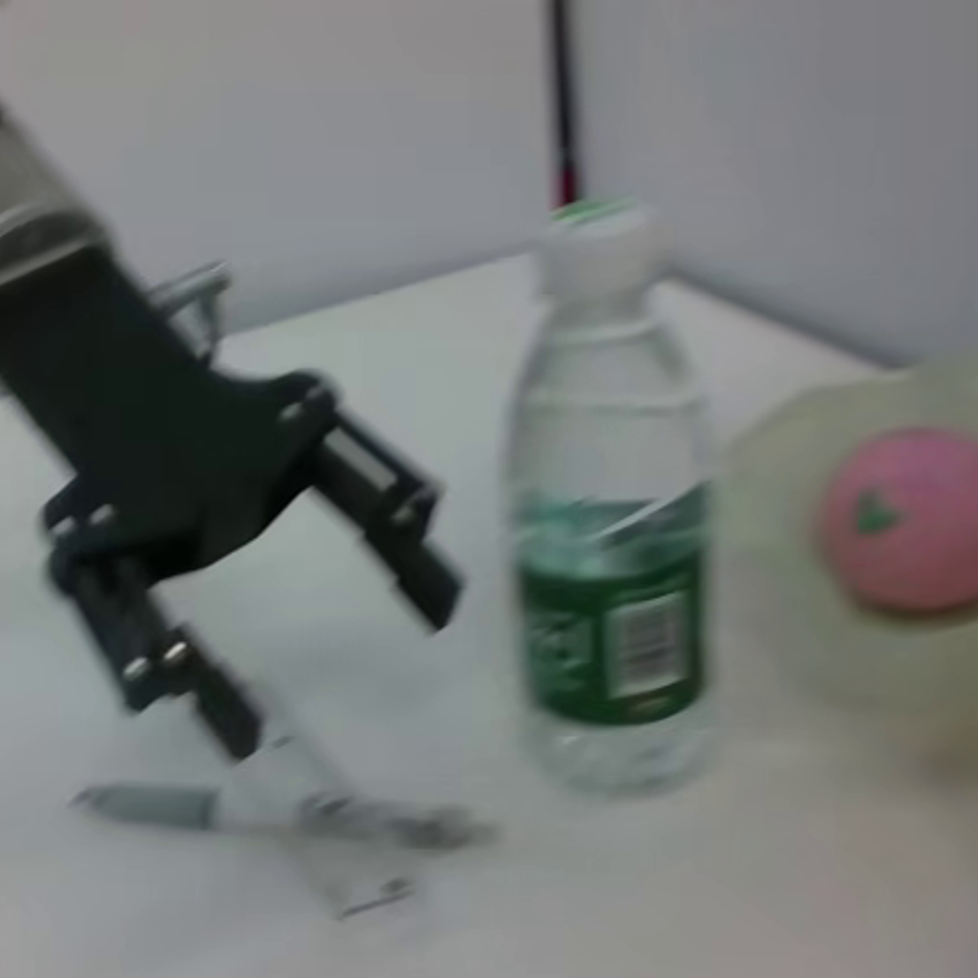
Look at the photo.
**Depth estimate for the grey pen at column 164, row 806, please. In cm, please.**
Approximately 47.2 cm.

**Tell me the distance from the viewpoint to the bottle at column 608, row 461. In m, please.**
Approximately 0.390 m.

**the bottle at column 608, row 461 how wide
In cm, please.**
Approximately 5.7 cm.

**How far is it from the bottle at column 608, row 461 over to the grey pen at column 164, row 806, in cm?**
Approximately 19.0 cm.

